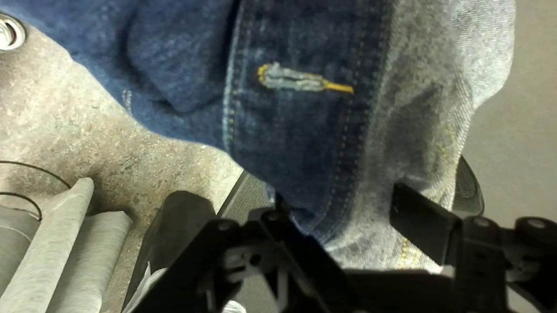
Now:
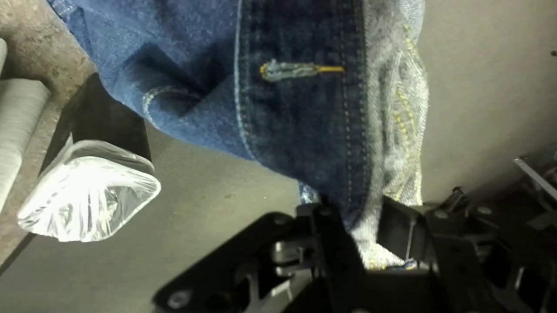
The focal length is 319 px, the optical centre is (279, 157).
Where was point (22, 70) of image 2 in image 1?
[108, 203]
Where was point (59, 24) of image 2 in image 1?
[137, 154]
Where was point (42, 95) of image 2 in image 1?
[124, 225]
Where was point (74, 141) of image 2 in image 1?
[151, 272]
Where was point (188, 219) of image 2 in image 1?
out of view
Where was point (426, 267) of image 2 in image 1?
on the gripper
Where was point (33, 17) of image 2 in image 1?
[116, 152]
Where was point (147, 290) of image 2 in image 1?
out of view
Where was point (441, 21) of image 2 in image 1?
[526, 61]
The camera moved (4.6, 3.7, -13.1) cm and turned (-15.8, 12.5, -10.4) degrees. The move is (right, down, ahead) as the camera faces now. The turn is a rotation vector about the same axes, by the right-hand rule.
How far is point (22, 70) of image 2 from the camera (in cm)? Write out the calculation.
In image 1: (108, 203)
Lens distortion: small
With the camera's turn undone = (108, 203) rotated by (15.8, -12.5, 10.4) degrees = (3, 70)
Disparity in x = 3 - 22 = -19 px
Pixels from centre = 3 - 279 = -276 px
Depth = (focal length * move right - pixels from centre * move ahead) / disparity = (319 * 4.6 - (-276) * (-13.1)) / (-19) = (1467.4 - 3615.6) / (-19) = -2148.2 / (-19) = 113.1 cm
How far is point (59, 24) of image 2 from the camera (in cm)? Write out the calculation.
In image 1: (137, 154)
Lens distortion: small
With the camera's turn undone = (137, 154) rotated by (15.8, -12.5, 10.4) degrees = (44, 18)
Disparity in x = 44 - 59 = -15 px
Pixels from centre = 44 - 279 = -235 px
Depth = (focal length * move right - pixels from centre * move ahead) / disparity = (319 * 4.6 - (-235) * (-13.1)) / (-15) = (1467.4 - 3078.5) / (-15) = -1611.1 / (-15) = 107.4 cm
